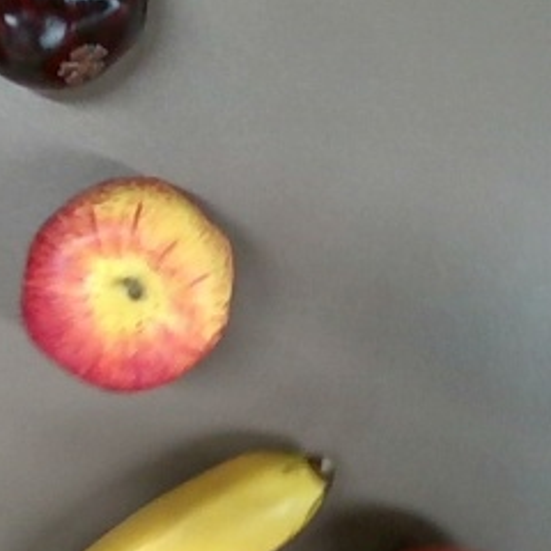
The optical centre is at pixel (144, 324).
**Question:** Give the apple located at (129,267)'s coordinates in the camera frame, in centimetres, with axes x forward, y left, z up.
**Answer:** (28.0, 0.5, 1.8)

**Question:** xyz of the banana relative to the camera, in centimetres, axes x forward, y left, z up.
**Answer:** (32.6, -3.4, -6.8)

